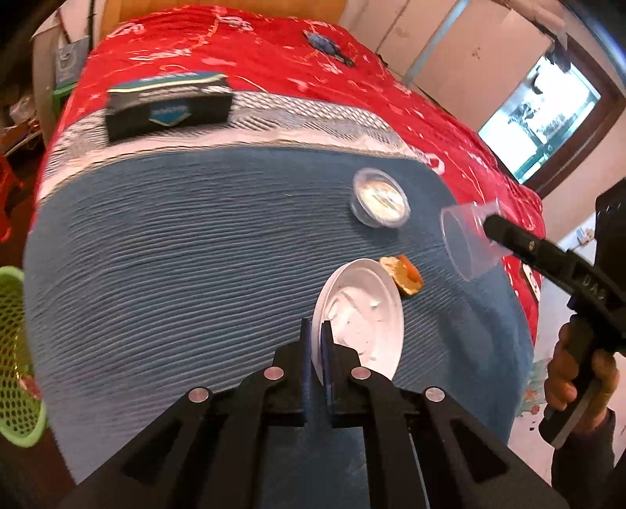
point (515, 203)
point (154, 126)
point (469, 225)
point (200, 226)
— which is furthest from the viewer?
point (515, 203)

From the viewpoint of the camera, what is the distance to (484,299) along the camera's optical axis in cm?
24.5

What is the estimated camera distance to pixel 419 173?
0.388 meters

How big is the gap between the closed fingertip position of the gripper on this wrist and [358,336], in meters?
0.037

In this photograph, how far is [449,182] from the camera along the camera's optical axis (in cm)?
45.3

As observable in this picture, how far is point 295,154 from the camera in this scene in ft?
0.890

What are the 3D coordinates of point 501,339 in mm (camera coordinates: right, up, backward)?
(239, -92, -225)

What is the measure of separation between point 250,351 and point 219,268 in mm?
64

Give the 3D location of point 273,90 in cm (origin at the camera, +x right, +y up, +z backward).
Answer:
(-7.2, 32.7, -35.7)

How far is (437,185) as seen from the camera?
391 mm

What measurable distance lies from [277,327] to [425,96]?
2091 mm

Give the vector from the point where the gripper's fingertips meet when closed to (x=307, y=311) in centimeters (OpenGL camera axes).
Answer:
(-0.3, 0.2, -4.3)

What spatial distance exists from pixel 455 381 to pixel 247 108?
0.433 metres

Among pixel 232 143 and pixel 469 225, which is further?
pixel 232 143

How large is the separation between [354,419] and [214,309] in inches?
4.51

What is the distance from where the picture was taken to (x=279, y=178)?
23.7 centimetres

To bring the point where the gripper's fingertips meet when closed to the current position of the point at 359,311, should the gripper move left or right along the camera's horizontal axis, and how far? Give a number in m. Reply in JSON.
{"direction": "right", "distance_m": 0.031}

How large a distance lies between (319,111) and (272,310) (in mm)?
377

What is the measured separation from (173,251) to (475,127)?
1.983 meters

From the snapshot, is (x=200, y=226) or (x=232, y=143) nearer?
(x=200, y=226)

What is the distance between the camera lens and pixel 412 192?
13.28 inches

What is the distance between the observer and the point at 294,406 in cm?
6.6

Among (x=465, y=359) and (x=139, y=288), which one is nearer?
(x=139, y=288)

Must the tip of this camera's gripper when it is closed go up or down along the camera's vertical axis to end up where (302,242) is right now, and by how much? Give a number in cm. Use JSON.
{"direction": "up", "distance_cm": 5.5}

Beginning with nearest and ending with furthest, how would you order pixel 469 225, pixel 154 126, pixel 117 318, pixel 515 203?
pixel 117 318, pixel 469 225, pixel 154 126, pixel 515 203

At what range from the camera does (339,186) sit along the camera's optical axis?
268 millimetres

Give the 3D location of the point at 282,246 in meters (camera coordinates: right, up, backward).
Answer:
(-0.025, 0.016, -0.197)
